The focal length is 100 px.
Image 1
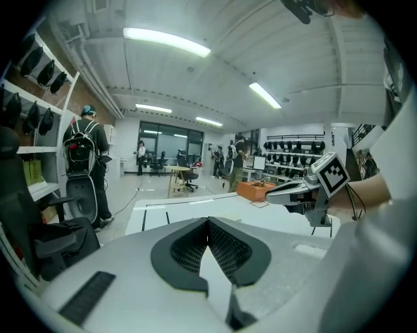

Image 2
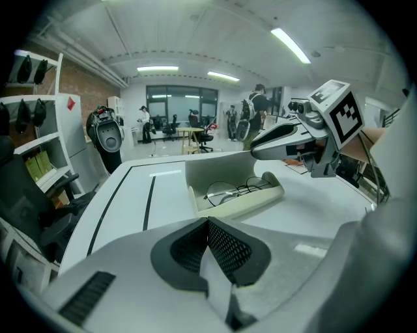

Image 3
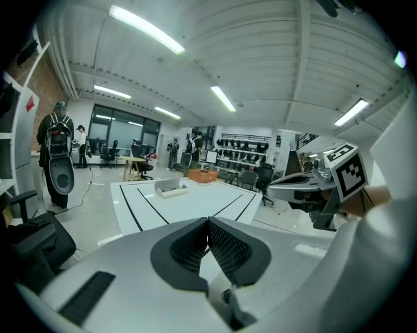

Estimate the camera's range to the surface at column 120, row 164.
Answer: It's 11.4 feet away.
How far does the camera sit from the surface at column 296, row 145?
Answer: Approximately 14.0 feet.
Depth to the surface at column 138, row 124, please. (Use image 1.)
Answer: Depth: 12.4 feet.
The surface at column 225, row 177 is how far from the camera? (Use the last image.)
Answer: The camera is 6.7 feet from the surface at column 225, row 177.
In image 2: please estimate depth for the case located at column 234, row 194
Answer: The camera is 0.5 feet from the case located at column 234, row 194.
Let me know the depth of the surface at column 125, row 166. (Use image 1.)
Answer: 11.8 feet, roughly.
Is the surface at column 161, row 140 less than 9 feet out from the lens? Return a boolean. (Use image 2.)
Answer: False
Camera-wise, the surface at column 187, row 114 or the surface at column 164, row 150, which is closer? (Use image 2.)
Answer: That would be the surface at column 164, row 150.
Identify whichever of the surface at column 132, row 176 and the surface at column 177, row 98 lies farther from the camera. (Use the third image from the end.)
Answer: Looks like the surface at column 132, row 176.
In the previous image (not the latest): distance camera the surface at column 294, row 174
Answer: Approximately 0.8 feet.
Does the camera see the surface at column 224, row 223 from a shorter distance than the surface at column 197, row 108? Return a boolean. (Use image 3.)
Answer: True
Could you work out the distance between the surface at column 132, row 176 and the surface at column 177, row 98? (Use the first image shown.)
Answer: approx 11.0 feet
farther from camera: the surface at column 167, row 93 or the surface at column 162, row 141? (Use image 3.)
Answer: I'd go with the surface at column 162, row 141.
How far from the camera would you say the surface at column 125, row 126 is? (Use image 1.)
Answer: About 11.3 feet.
